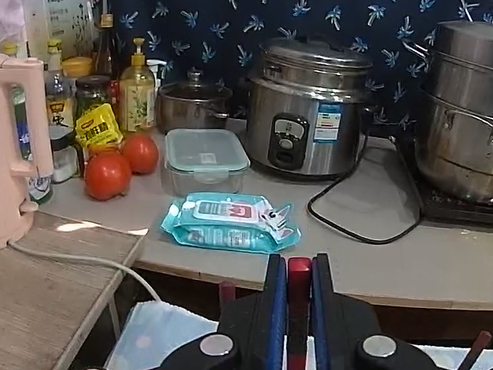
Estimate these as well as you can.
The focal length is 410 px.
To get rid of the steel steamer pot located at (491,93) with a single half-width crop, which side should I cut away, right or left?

right

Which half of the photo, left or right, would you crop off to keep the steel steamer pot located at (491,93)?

left

